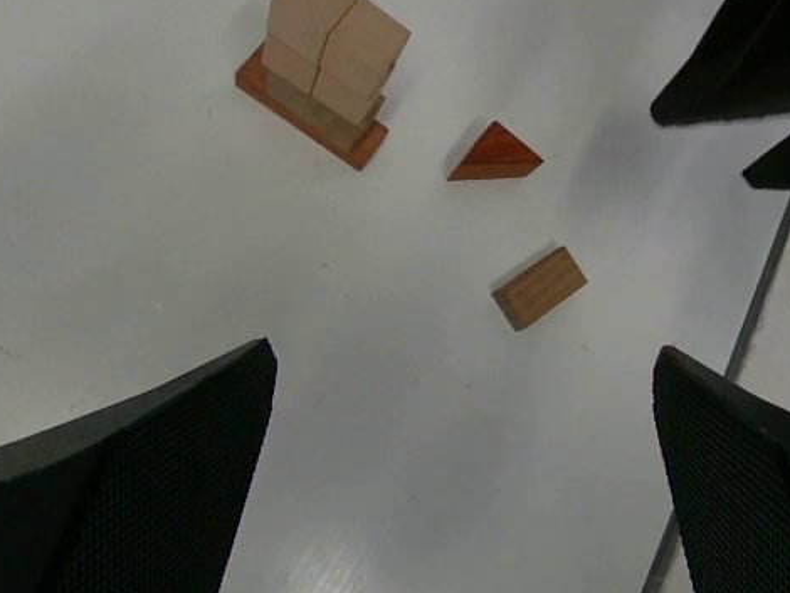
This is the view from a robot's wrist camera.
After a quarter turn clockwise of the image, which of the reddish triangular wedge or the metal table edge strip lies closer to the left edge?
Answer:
the metal table edge strip
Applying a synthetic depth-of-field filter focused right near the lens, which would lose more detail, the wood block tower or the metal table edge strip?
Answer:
the metal table edge strip
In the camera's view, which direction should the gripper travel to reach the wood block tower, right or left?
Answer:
left
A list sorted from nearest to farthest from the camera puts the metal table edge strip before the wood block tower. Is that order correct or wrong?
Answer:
wrong
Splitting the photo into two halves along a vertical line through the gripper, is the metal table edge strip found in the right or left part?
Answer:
right
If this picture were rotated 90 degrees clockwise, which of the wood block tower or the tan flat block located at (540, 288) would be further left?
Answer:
the tan flat block
